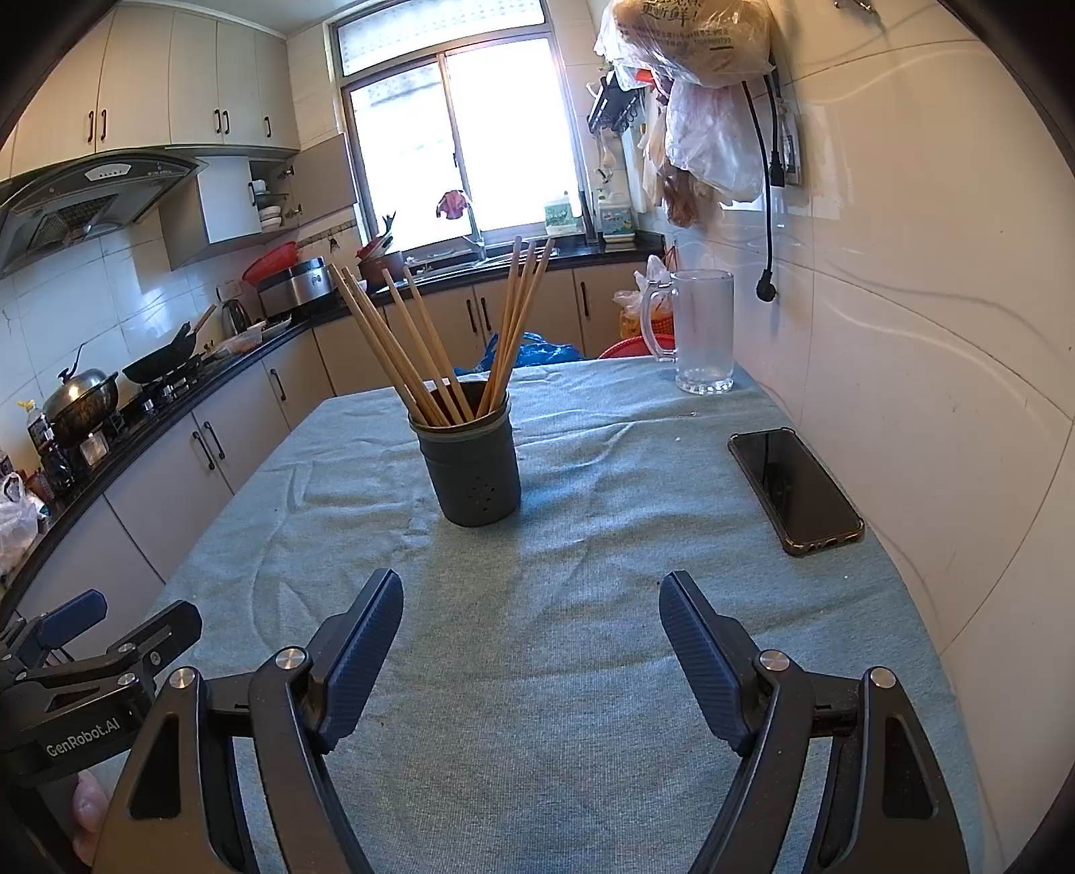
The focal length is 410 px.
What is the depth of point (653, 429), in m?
0.431
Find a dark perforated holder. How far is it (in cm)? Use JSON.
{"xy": [474, 471], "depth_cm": 31.9}
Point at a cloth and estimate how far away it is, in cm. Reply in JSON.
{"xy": [572, 606], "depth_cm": 26.7}
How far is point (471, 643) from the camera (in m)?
0.253
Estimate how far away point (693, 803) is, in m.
0.141
